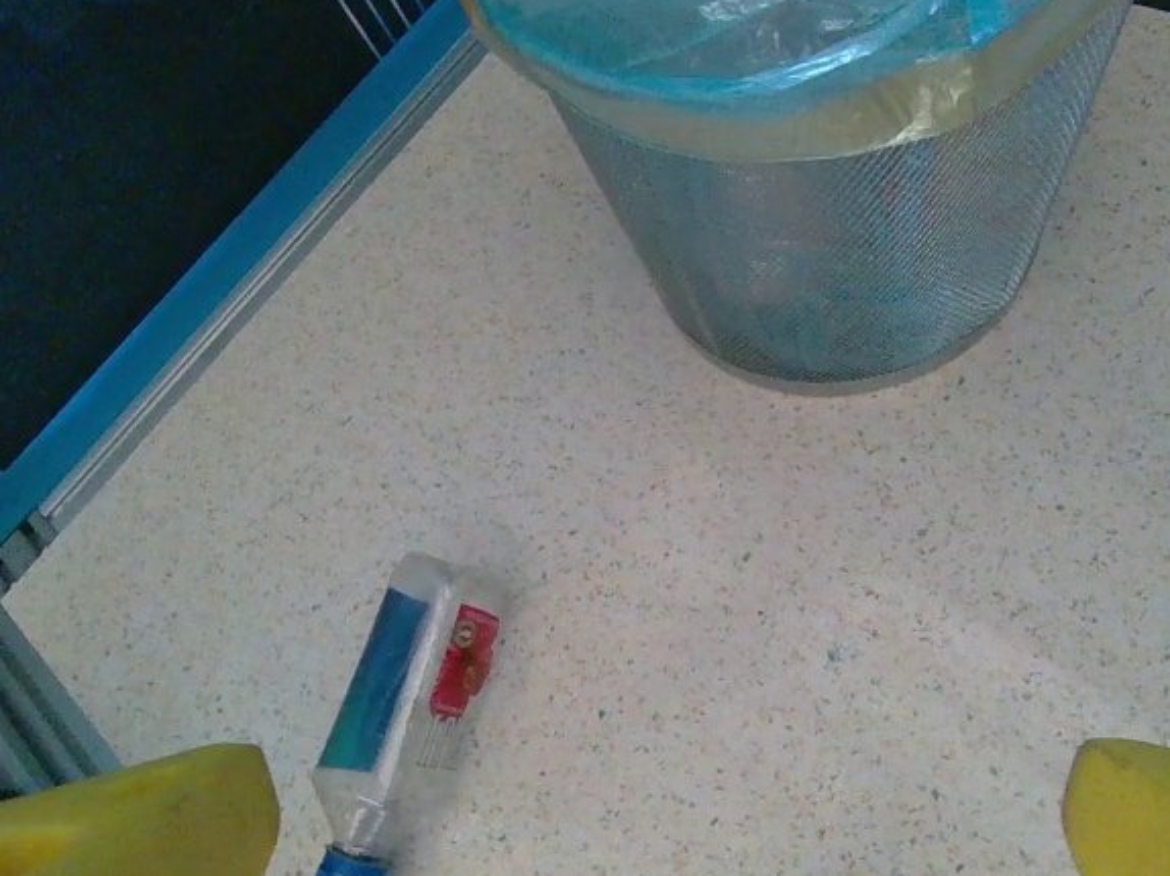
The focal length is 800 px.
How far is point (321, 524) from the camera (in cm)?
47.4
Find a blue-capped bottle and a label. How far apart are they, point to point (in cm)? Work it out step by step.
Blue-capped bottle: pixel (429, 657), depth ≈ 36.7 cm
Label: pixel (469, 657), depth ≈ 37.9 cm
Difference in the image plane ≈ 1.6 cm
Depth difference = 37.9 − 36.7 = 1.2 cm
Distance = √(difference in the image plane² + depth difference²) = √(1.6² + 1.2²) = 2.0 cm
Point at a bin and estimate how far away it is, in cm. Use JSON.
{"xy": [836, 243], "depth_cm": 29.5}
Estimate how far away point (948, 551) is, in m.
0.38
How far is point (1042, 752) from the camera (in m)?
0.34
